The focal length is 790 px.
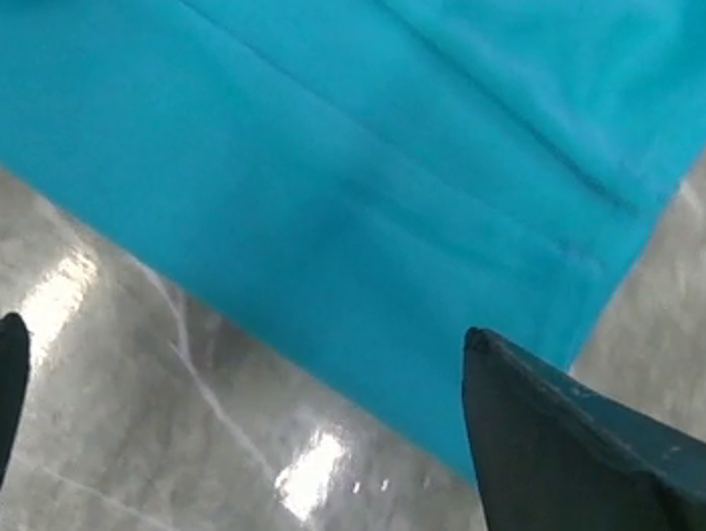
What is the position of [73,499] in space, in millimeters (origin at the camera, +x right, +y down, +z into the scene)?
(-99, 83, 271)

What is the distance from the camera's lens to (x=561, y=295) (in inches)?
12.25

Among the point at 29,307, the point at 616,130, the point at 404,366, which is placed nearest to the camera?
the point at 29,307

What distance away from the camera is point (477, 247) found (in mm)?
303

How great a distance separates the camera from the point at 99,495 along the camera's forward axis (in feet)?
0.897

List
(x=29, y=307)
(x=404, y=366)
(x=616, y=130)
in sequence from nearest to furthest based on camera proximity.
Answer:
1. (x=29, y=307)
2. (x=404, y=366)
3. (x=616, y=130)

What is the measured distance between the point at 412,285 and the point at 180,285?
8.5cm

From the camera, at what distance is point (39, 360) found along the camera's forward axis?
27.0 centimetres

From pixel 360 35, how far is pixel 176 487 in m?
0.180

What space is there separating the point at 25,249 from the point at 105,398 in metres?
0.060

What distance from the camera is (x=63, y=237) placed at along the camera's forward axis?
0.274 meters

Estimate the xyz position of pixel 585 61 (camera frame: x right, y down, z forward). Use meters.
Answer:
(0.090, -0.080, 0.317)

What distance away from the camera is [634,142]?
31.6cm

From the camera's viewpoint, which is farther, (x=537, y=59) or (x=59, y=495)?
(x=537, y=59)

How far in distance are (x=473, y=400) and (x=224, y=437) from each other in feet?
0.525

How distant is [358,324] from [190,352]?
0.062 m

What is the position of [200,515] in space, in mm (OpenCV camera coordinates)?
(-55, 90, 281)

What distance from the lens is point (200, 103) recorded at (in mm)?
281

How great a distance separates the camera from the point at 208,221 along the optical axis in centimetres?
28.2

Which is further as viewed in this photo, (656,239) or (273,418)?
(656,239)

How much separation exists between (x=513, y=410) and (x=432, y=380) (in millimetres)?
178

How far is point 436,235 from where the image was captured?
300 millimetres

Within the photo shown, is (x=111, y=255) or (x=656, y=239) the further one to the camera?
(x=656, y=239)
